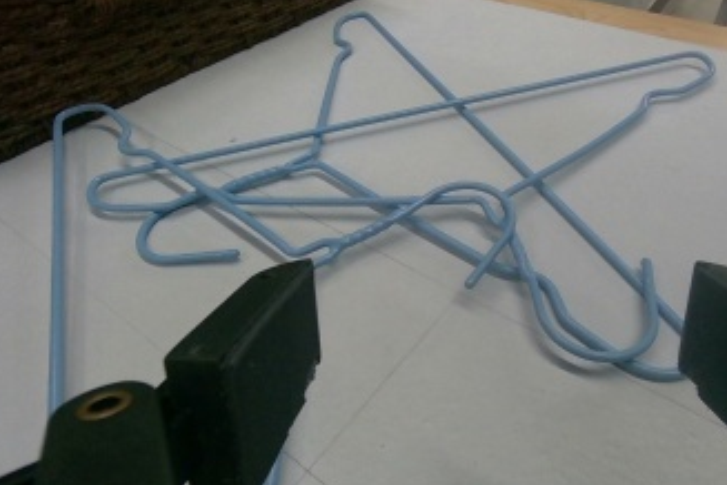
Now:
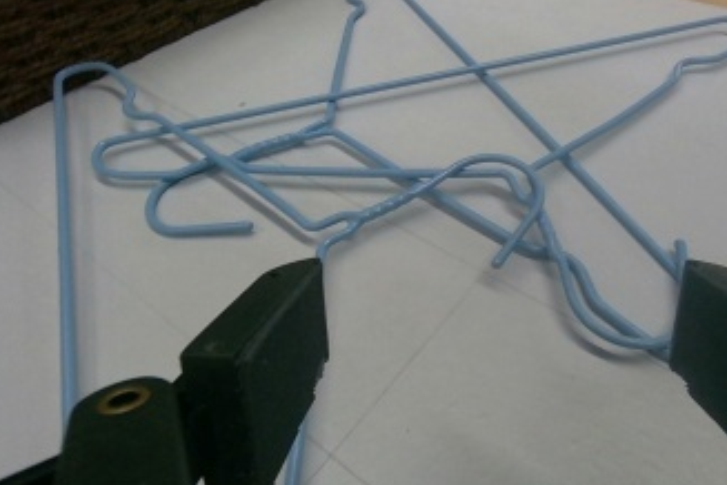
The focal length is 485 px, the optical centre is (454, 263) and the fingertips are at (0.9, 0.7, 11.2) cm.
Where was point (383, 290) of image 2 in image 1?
[362, 312]
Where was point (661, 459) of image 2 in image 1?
[628, 468]
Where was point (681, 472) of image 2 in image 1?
[648, 480]
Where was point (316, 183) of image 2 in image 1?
[301, 212]
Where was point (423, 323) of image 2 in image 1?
[400, 342]
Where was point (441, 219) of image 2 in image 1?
[419, 244]
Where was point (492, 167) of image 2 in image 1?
[467, 194]
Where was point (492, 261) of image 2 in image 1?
[466, 281]
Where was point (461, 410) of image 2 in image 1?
[434, 425]
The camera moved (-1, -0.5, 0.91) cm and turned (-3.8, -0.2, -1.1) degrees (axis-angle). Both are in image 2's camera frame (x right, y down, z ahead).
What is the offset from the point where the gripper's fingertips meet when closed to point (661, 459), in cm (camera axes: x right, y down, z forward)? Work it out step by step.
Match in image 1: (628, 468)
Lens distortion: small
Without the rotation = (628, 468) rotated by (3.8, 0.2, 1.1) degrees = (622, 434)
Disparity in x = 622 - 661 = -39 px
Pixels from centre = 622 - 454 = 168 px
Depth = (focal length · move right - pixels from centre · move ahead) / disparity = (485 · (-1) - 168 · 0.91) / (-39) = (-485 - 152.88) / (-39) = -637.88 / (-39) = 16.4 cm
Right of the camera = (x - centre x) · depth / focal length = (661 - 454) · 16.4 / 485 = 7.0 cm
Down from the camera = (y - centre y) · depth / focal length = (459 - 263) · 16.4 / 485 = 6.6 cm
From the fingertips = (right, down, depth) - fingertips = (7.0, 6.6, 16.4) - (0.9, 0.7, 11.2) = (6.1, 5.9, 5.2) cm
Between the fingers? no
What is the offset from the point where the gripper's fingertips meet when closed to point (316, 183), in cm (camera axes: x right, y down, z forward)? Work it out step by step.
Match in image 1: (301, 212)
Lens distortion: small, but there's too little parallax to triangulate reliably
Estimated depth ≈ 24.2 cm
Right of the camera = (x - centre x) · depth / focal length = (316 - 454) · 24.2 / 485 = -6.9 cm
Down from the camera = (y - centre y) · depth / focal length = (183 - 263) · 24.2 / 485 = -4.0 cm
From the fingertips = (right, down, depth) - fingertips = (-6.9, -4.0, 24.2) - (0.9, 0.7, 11.2) = (-7.8, -4.7, 13.0) cm
Between the fingers? no
